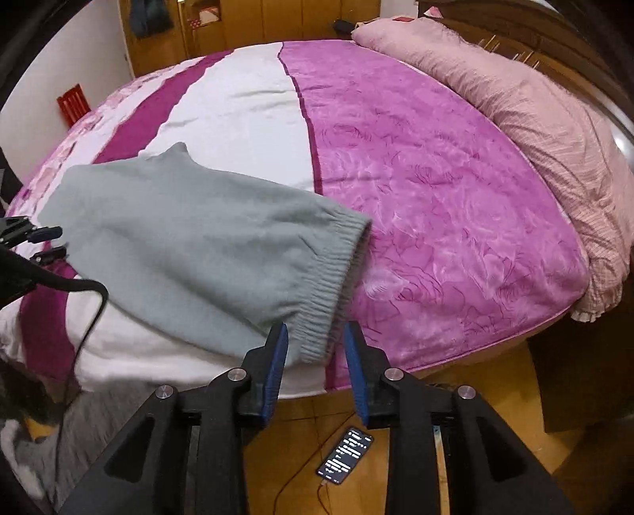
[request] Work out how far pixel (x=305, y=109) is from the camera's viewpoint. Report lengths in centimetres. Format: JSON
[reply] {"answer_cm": 35}
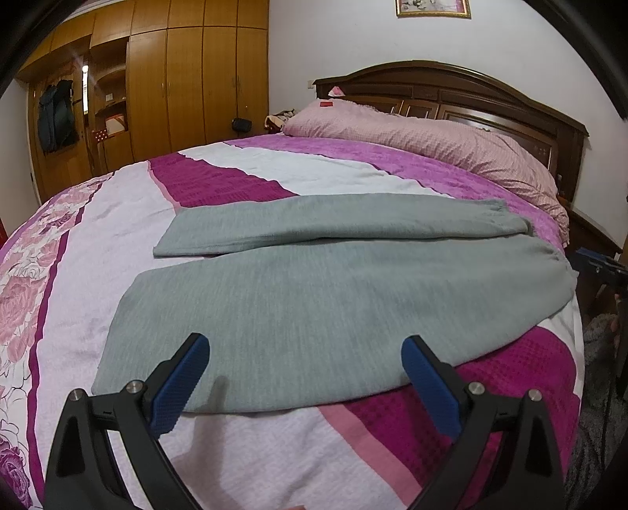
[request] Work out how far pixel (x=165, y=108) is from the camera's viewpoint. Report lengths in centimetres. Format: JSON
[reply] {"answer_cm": 177}
